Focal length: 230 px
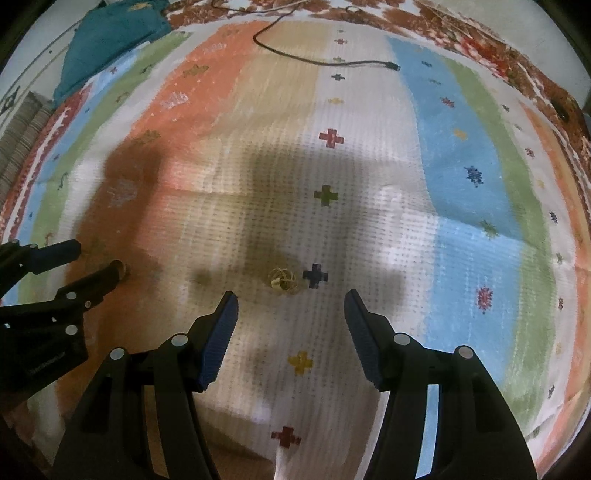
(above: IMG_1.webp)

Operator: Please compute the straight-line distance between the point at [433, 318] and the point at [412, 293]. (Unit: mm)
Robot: 24
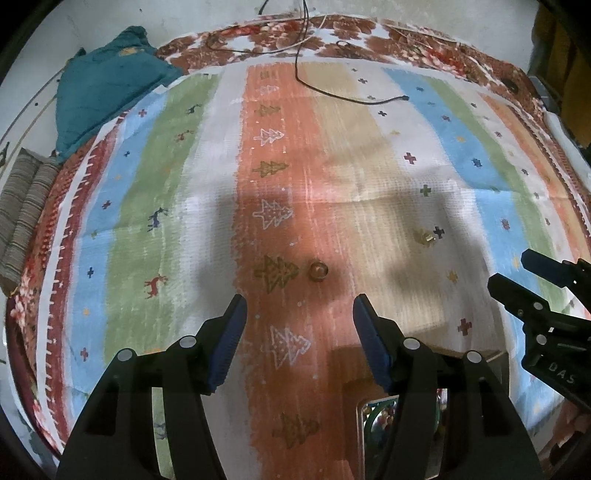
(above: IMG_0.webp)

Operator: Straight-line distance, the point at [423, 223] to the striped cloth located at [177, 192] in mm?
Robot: 297
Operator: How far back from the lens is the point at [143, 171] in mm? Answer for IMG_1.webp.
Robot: 170
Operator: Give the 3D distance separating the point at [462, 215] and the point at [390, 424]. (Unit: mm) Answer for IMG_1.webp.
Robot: 168
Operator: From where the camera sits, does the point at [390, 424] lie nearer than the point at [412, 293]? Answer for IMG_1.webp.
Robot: yes
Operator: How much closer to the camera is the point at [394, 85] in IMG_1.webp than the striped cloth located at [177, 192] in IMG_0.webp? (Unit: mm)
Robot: 48
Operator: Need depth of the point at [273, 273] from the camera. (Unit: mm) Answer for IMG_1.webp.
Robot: 143
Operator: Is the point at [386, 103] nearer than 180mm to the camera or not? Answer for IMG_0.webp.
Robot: no
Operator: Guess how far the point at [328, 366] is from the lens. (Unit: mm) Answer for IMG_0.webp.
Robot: 175
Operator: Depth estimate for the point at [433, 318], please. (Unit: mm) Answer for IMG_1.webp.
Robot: 127
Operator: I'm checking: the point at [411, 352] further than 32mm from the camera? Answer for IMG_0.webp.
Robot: yes
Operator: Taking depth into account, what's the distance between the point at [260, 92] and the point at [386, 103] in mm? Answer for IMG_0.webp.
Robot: 225
